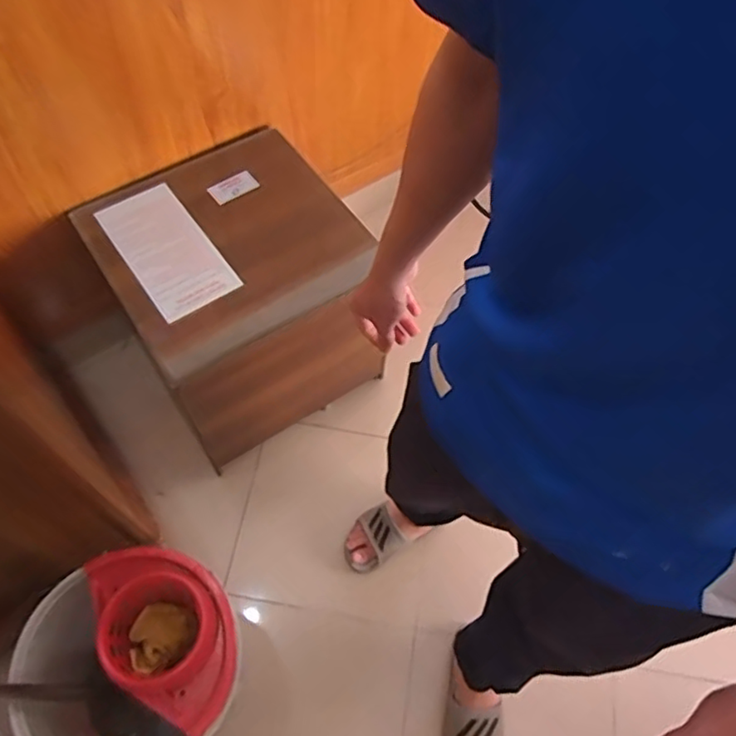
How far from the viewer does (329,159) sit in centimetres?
141.8

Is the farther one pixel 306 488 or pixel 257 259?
pixel 306 488

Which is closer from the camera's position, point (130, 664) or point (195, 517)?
point (130, 664)

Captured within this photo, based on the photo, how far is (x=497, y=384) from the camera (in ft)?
1.490

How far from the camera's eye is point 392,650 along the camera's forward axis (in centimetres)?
119.6

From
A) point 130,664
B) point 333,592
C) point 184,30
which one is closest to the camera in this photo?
point 130,664

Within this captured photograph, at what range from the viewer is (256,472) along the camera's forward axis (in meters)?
1.336

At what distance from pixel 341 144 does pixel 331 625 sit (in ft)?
3.422

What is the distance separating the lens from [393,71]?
1.335m

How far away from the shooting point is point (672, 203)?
0.260 m

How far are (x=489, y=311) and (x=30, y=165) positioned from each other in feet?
3.002

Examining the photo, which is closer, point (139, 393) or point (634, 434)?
point (634, 434)

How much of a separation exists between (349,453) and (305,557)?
24.2cm

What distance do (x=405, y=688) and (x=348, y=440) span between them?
0.508 metres

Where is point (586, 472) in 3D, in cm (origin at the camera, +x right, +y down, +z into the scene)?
(14.4, 6.9, 40.0)

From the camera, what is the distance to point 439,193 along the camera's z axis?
1.775 ft

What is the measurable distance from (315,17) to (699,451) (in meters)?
1.138

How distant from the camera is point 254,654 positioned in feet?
3.762

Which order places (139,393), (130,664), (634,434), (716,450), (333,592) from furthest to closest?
(139,393) → (333,592) → (130,664) → (634,434) → (716,450)

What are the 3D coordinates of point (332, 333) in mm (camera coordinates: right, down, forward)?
(-66, -64, 1128)

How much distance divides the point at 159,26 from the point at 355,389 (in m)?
0.795

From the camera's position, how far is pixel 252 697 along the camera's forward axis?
3.634ft

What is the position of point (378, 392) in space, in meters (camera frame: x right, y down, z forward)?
(0.024, 0.056, 1.396)
